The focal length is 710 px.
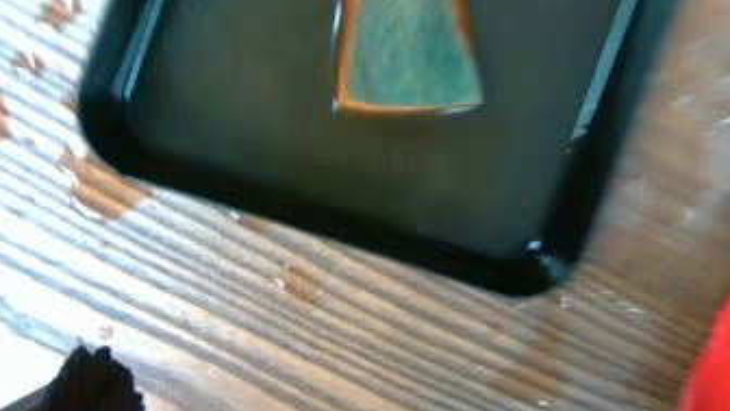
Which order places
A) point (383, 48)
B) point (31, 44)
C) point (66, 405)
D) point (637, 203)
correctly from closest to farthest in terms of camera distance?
1. point (66, 405)
2. point (383, 48)
3. point (31, 44)
4. point (637, 203)

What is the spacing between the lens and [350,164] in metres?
0.286

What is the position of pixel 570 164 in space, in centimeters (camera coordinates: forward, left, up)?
(28.6, -8.6, 1.7)

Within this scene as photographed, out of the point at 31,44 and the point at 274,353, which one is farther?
the point at 274,353

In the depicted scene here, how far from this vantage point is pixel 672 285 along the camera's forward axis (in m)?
0.308

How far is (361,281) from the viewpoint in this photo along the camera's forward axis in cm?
30.2

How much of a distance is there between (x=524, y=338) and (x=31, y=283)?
0.651ft

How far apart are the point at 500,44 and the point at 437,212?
0.240 ft

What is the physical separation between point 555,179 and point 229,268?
0.138 metres

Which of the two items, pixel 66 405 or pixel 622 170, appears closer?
pixel 66 405

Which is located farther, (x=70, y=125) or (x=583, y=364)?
(x=583, y=364)

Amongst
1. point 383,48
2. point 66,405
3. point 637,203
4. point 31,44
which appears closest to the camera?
point 66,405

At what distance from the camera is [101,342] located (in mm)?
303

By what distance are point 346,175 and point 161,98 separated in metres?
0.074

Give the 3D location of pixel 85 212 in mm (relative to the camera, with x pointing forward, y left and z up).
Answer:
(293, 105, -2)

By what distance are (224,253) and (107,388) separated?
0.660 feet

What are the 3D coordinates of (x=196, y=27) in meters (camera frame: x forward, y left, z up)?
(0.274, 0.062, 0.067)

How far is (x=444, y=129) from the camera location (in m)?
0.285

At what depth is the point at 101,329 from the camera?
0.302 meters

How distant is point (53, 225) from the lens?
293mm

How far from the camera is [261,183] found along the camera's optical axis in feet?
0.931

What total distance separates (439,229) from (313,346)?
0.072m

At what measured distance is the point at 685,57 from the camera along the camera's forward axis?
11.32 inches
